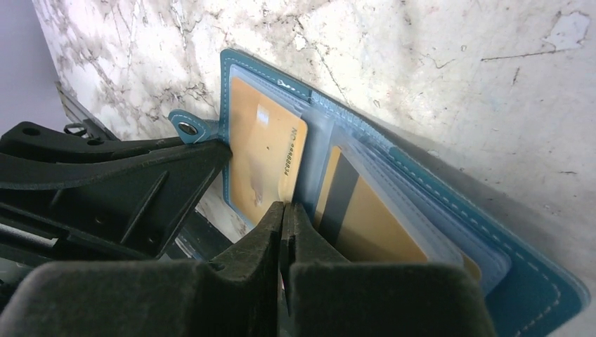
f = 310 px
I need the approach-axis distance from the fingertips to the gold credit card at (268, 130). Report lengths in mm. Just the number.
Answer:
26
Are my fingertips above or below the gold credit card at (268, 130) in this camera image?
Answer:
Below
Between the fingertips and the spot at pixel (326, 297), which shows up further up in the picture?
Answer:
The fingertips
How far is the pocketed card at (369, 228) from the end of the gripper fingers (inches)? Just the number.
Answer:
1.9
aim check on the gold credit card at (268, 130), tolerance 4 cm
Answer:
Yes
